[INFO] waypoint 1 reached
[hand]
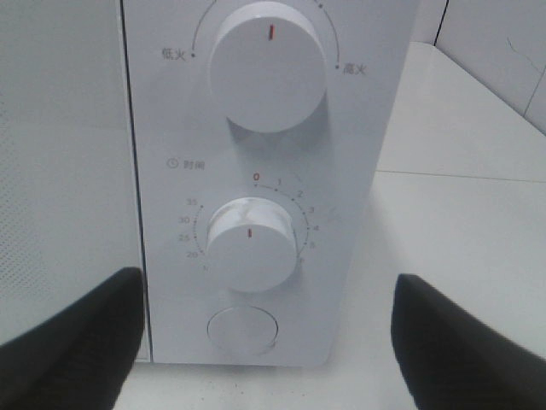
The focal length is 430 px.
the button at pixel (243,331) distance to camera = 8.2 inches
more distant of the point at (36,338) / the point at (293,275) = The point at (293,275)
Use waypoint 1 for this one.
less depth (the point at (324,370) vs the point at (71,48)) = The point at (71,48)
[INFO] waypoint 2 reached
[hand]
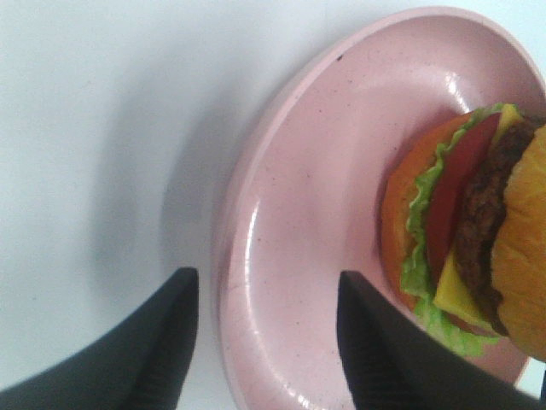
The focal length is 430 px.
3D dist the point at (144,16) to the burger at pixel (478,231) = 5.2 inches
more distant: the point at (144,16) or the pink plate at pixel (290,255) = The pink plate at pixel (290,255)
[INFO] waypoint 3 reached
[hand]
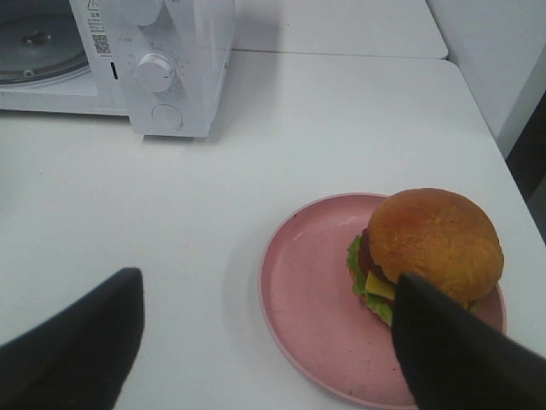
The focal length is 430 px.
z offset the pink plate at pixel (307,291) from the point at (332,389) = 2.8 inches
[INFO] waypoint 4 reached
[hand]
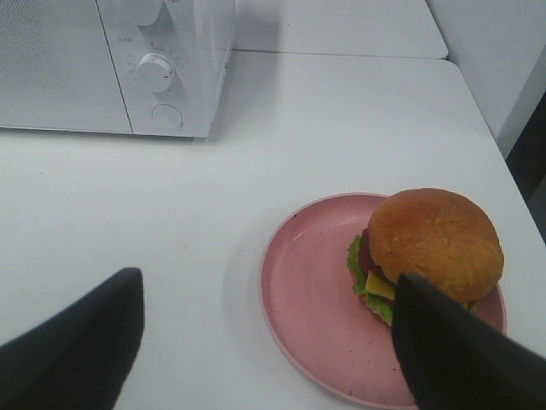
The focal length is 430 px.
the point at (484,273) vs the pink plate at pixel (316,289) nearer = The point at (484,273)
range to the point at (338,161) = 19.6 inches
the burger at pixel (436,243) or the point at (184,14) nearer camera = The burger at pixel (436,243)
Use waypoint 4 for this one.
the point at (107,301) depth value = 3.7 inches
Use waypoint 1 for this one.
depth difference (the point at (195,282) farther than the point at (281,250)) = 1.0 inches
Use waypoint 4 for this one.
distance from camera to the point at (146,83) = 17.2 inches
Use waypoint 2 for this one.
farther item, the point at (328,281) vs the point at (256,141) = The point at (328,281)
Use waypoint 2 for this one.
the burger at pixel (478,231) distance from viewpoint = 6.1 inches
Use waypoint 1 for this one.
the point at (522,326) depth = 11.4 inches
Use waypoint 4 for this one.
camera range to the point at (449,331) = 3.6 inches
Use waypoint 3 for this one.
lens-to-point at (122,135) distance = 20.6 inches
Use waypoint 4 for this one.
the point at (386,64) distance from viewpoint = 25.3 inches
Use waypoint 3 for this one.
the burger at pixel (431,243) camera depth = 12.1 inches
